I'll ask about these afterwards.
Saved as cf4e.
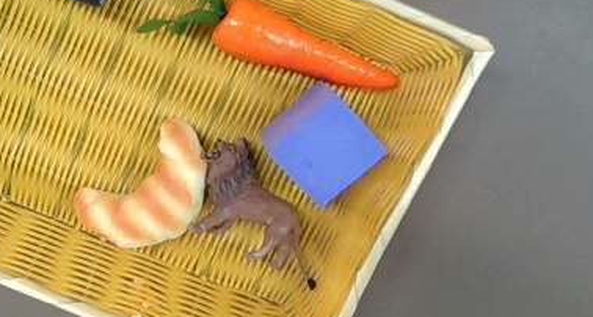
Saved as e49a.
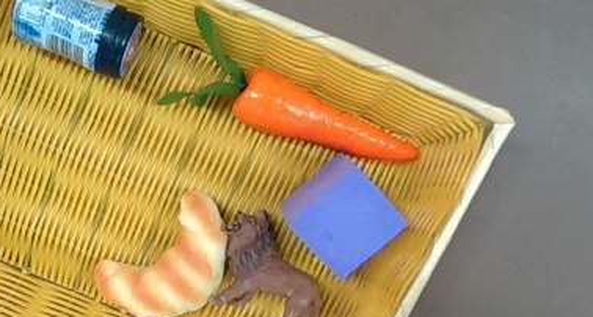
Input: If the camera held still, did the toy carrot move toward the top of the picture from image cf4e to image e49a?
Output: no
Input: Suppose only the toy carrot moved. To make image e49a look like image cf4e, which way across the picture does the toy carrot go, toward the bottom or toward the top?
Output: toward the top
